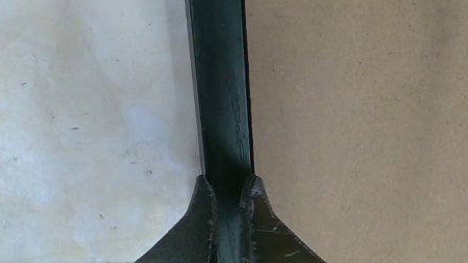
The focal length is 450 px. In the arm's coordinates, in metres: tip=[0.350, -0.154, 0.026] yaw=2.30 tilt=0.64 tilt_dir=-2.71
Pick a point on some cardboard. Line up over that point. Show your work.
Cardboard: pixel (451, 89)
Where the gripper would land: (229, 178)
Offset right in the picture ≈ 0.080 m
Offset up in the picture ≈ 0.031 m
Picture right, in the arm's axes = (cos(yaw), sin(yaw)) = (cos(2.30), sin(2.30)) = (-0.666, 0.746)
Picture up, in the arm's axes = (-sin(yaw), cos(yaw)) = (-0.746, -0.666)
Move = offset right * picture right + offset up * picture up = 0.080 * (-0.666, 0.746) + 0.031 * (-0.746, -0.666) = (-0.076, 0.039) m
Goal = tip + move = (0.350, -0.154) + (-0.076, 0.039) = (0.274, -0.115) m
Distance to move = sqrt((-0.076)^2 + 0.039^2) = 0.085 m
Lined up before the move (within 0.02 m)? 0.085 >= 0.02, so no
